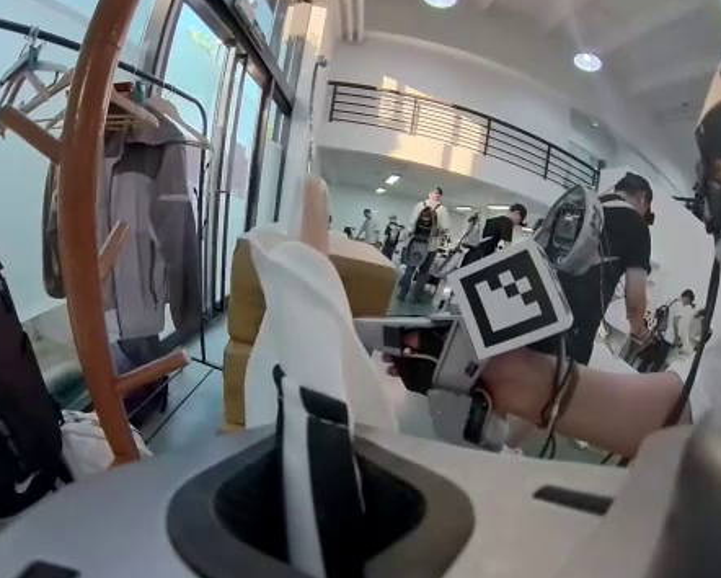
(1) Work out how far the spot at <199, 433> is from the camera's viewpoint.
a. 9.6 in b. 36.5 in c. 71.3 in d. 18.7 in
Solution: b. 36.5 in
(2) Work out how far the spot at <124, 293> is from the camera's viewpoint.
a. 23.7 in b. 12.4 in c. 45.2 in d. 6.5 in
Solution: a. 23.7 in
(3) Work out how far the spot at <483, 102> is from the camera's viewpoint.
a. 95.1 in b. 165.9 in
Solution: b. 165.9 in
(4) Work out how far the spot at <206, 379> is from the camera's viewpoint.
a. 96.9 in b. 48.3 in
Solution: b. 48.3 in
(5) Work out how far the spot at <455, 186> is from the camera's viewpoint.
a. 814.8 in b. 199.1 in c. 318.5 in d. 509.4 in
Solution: b. 199.1 in
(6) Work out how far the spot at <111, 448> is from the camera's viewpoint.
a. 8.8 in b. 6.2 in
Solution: b. 6.2 in
